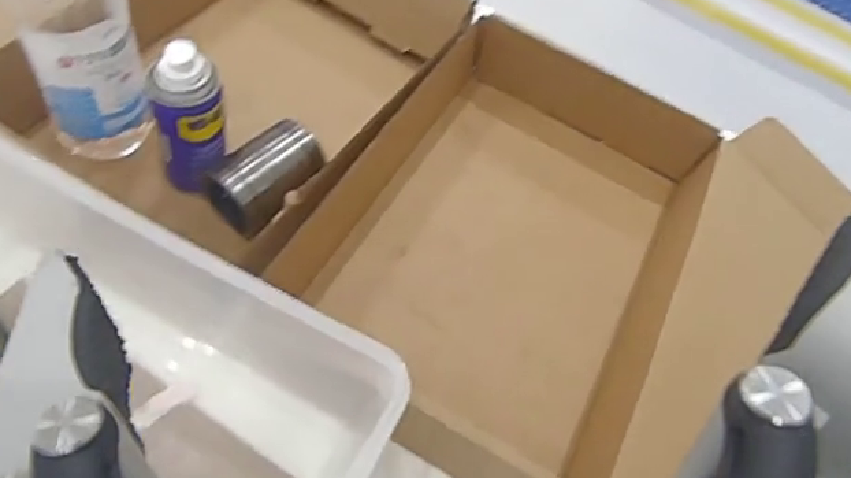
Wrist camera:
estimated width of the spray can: 1.6 inches
